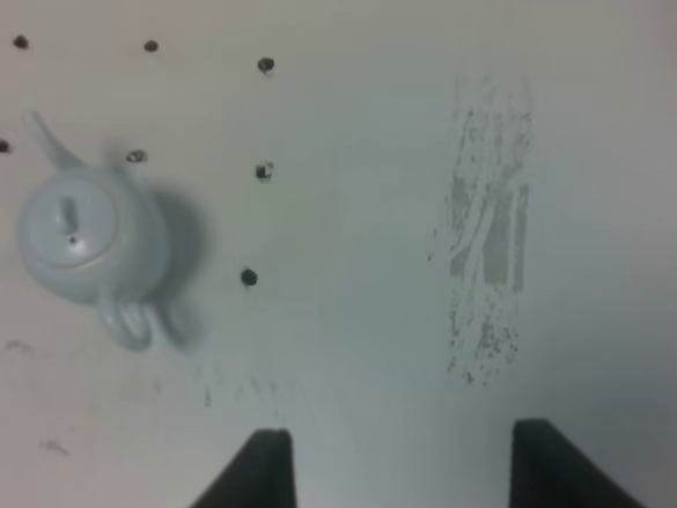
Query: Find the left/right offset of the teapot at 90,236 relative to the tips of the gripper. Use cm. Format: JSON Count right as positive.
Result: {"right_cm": -13.9}
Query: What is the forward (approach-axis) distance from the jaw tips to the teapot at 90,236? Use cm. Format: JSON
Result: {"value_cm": 22.5}
